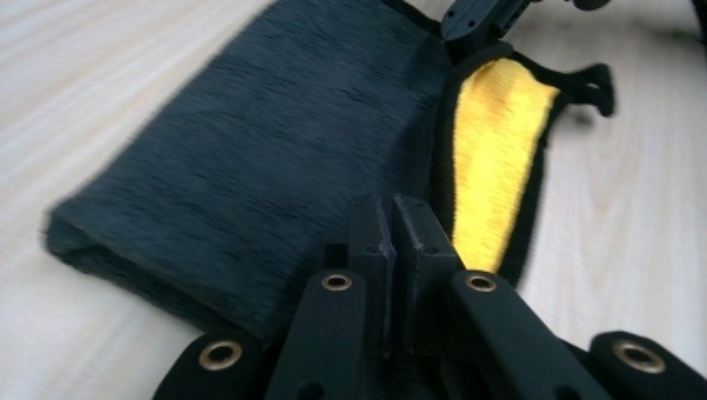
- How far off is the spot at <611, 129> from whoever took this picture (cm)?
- 21.0 cm
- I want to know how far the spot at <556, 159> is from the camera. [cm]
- 19.0 cm
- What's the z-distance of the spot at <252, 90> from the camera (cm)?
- 15.5 cm
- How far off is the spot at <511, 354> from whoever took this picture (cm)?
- 5.3 cm
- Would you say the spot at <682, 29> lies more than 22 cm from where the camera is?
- Yes
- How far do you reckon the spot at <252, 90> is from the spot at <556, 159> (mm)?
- 156 mm
